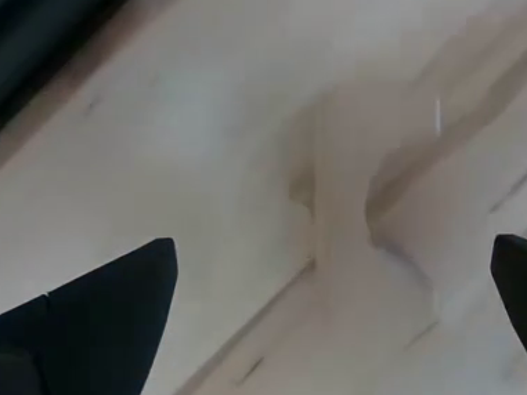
Quick one: lateral offset from the jaws to the light wood block at pixel <340, 209>? Answer: 0.5 centimetres right
What's the approach-axis offset to the light wood block at pixel <340, 209> from the fingertips? Answer: 3.4 centimetres
